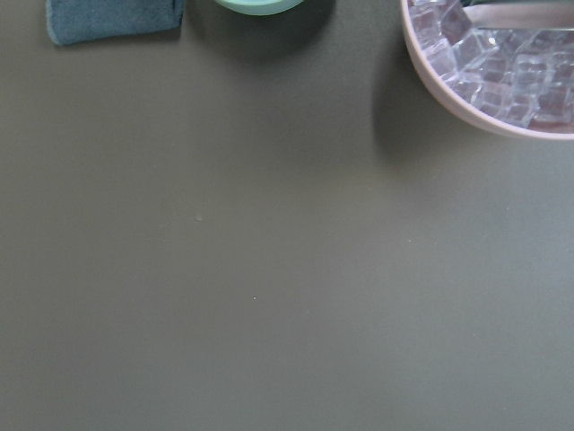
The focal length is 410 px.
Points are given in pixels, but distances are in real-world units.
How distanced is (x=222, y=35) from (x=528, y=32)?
0.241 meters

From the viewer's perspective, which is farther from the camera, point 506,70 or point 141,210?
point 141,210

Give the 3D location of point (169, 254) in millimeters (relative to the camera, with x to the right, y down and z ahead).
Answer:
(-105, 36, 370)

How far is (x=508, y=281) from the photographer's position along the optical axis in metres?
0.338

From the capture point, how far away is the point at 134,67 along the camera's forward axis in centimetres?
37.6

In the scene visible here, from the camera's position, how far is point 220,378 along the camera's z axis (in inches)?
14.28

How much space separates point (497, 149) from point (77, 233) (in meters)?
0.374

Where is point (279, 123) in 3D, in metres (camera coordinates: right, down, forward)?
(-0.008, -0.079, 0.361)

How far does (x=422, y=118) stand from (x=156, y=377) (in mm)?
323

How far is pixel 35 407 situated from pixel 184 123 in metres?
0.295

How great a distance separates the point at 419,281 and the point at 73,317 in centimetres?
30.9

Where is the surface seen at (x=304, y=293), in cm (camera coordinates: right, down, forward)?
(1.4, 6.8, 35.6)

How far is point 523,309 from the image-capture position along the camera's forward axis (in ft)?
1.105

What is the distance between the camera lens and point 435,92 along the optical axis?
280 mm

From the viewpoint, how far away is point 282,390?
35.7 cm

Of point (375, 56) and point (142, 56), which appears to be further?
point (142, 56)

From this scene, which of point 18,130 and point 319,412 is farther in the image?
point 18,130

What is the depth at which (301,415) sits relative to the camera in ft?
1.163

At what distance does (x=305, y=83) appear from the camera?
0.359m

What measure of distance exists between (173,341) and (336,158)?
216 millimetres

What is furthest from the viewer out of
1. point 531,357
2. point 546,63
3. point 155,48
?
point 155,48

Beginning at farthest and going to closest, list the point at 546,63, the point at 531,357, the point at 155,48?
1. the point at 155,48
2. the point at 531,357
3. the point at 546,63

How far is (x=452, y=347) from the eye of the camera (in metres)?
0.342
